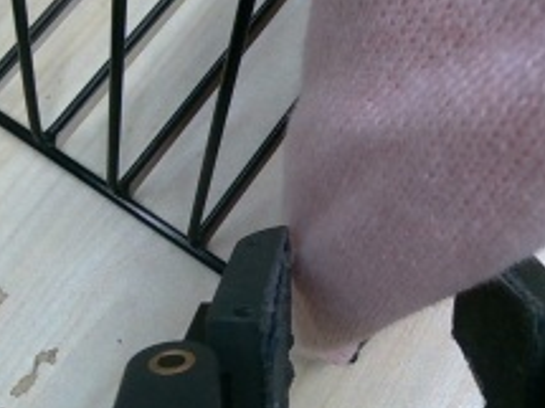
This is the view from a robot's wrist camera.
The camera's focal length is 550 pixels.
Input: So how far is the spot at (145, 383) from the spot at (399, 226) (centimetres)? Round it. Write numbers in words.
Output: Four centimetres.
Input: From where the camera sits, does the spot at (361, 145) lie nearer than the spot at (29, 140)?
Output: Yes.
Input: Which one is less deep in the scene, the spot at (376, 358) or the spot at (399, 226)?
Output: The spot at (399, 226).
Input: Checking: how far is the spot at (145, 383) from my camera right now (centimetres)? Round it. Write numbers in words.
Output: Seven centimetres.
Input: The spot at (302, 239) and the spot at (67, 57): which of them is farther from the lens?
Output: The spot at (67, 57).
